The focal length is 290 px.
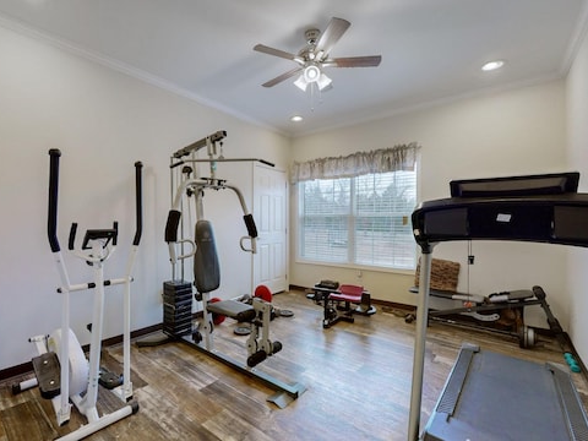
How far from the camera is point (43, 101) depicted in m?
2.20

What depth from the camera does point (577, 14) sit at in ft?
8.22

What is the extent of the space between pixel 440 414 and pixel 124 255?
2826 millimetres

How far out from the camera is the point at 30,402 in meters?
1.79

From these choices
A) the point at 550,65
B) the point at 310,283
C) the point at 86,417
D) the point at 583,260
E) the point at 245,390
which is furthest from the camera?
the point at 310,283

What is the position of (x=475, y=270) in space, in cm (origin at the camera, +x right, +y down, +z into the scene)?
(214, 60, 387)

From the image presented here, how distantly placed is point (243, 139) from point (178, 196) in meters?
2.02

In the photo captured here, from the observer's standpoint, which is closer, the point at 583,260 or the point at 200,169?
the point at 583,260

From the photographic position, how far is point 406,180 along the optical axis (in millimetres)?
4283

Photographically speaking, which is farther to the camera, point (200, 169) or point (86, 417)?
point (200, 169)

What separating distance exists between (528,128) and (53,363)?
16.3ft

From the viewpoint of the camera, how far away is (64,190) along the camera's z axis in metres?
2.32

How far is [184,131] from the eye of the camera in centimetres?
338

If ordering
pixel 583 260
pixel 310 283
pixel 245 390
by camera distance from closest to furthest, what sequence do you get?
pixel 245 390
pixel 583 260
pixel 310 283

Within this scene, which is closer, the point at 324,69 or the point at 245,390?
the point at 245,390

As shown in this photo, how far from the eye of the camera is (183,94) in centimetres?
335

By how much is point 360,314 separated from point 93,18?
4.19 meters

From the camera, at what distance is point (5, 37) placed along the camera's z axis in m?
1.98

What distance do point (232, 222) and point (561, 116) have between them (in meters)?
3.84

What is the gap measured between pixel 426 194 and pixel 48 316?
4.40 m

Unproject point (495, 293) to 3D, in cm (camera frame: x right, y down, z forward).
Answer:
(227, 84, 373)

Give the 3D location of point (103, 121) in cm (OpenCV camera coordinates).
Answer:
(-186, -96, 261)

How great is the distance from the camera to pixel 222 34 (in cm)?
240
